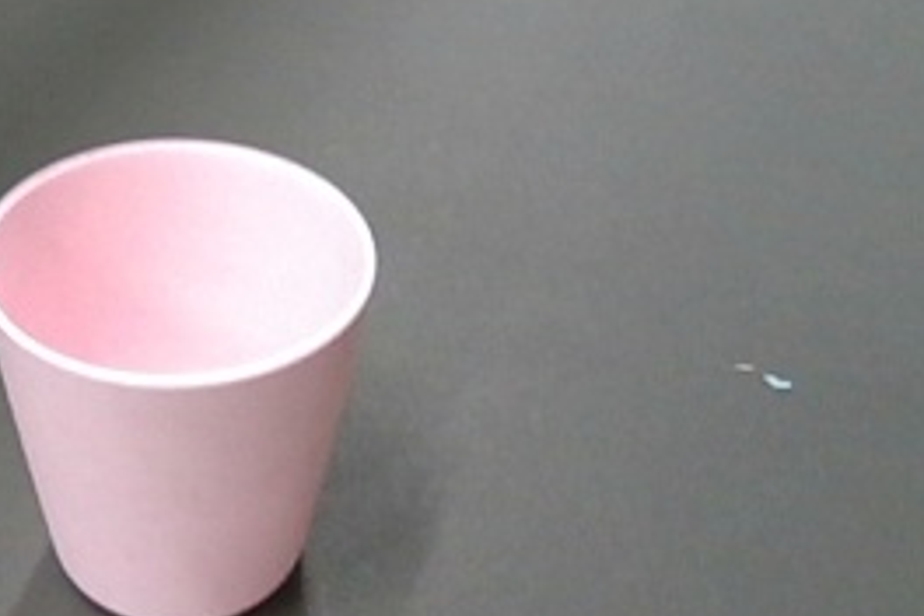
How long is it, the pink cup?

Estimated 98mm.

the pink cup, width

68mm

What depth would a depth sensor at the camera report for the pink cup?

296mm.

